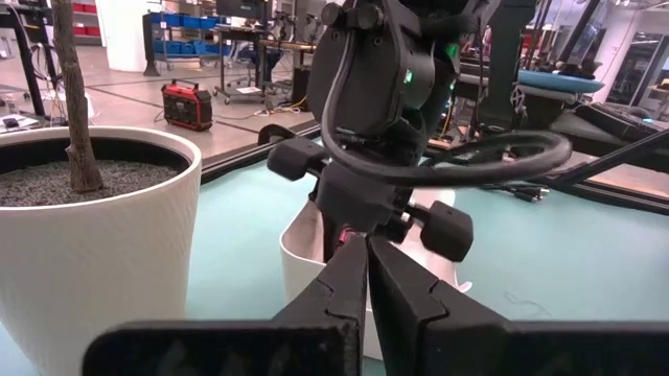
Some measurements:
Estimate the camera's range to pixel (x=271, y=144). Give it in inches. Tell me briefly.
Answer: The z-distance from the camera to pixel (x=271, y=144) is 27.8 in.
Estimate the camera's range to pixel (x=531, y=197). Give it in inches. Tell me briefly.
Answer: The z-distance from the camera to pixel (x=531, y=197) is 26.3 in.
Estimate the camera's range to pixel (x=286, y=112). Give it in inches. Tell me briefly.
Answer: The z-distance from the camera to pixel (x=286, y=112) is 171.5 in.
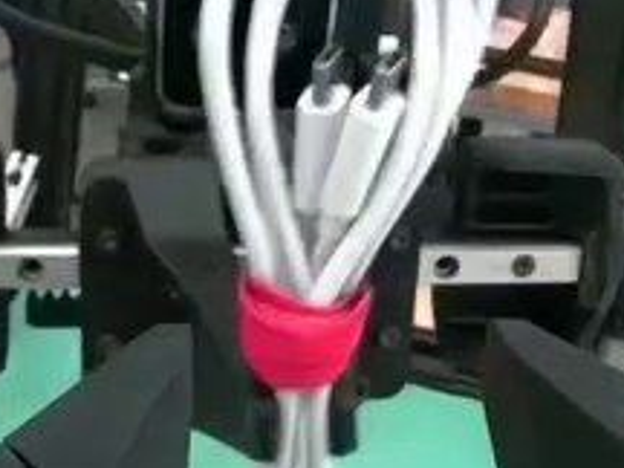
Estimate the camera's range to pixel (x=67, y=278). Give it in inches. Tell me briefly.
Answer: The z-distance from the camera to pixel (x=67, y=278) is 8.5 in.
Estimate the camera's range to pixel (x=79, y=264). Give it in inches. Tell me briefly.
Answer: The z-distance from the camera to pixel (x=79, y=264) is 7.8 in.
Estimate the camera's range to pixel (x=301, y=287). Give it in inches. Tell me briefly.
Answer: The z-distance from the camera to pixel (x=301, y=287) is 5.3 in.
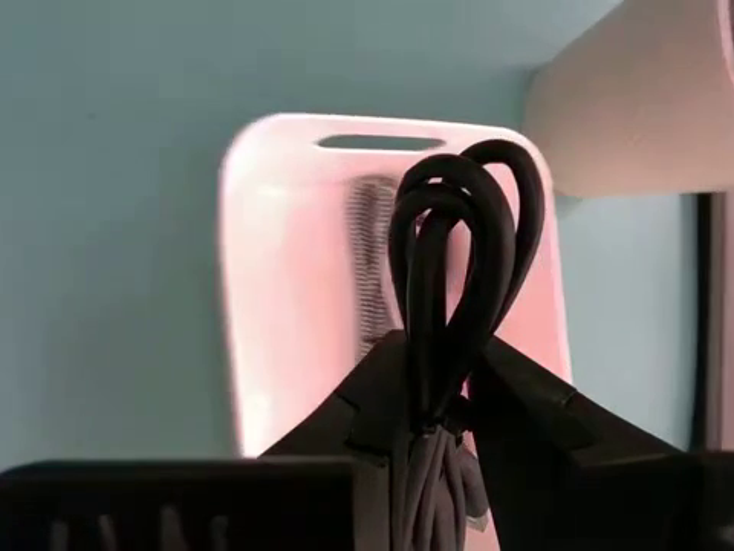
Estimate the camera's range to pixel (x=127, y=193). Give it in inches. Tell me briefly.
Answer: The z-distance from the camera to pixel (x=127, y=193) is 8.7 in.
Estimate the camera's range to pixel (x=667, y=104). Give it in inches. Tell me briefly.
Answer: The z-distance from the camera to pixel (x=667, y=104) is 8.2 in.
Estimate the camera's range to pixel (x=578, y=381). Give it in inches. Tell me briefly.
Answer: The z-distance from the camera to pixel (x=578, y=381) is 12.8 in.
